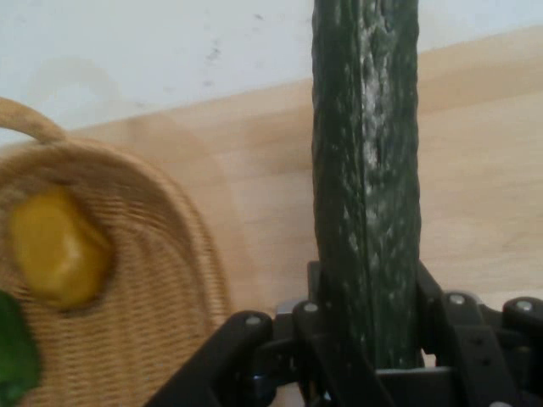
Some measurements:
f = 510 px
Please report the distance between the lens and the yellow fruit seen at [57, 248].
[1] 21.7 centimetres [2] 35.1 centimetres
2
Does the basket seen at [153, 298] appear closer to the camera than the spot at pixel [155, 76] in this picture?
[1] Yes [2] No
1
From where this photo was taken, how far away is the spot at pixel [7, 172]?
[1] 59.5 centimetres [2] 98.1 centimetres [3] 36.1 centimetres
3
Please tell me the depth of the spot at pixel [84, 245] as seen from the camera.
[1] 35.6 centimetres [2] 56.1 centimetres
1
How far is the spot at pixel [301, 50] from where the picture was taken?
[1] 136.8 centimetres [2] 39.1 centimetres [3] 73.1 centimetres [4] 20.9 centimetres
2
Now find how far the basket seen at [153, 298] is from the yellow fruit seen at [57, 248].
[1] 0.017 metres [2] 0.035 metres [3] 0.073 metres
3
